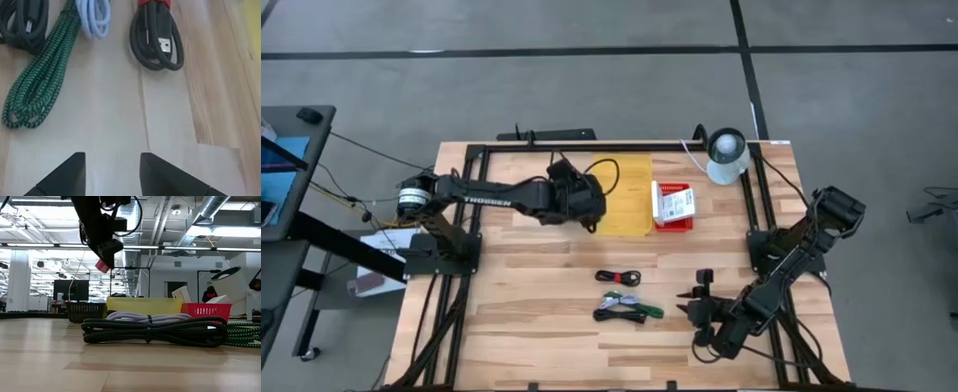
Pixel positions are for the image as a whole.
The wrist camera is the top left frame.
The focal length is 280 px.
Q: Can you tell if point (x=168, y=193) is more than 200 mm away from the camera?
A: no
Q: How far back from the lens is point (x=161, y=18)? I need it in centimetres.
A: 23.6 cm
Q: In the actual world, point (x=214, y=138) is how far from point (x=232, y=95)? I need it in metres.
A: 0.057 m
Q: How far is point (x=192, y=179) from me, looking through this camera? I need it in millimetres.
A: 84 mm
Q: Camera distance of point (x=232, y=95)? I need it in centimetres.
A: 27.1 cm
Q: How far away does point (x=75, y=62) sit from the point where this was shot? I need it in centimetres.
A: 20.0 cm
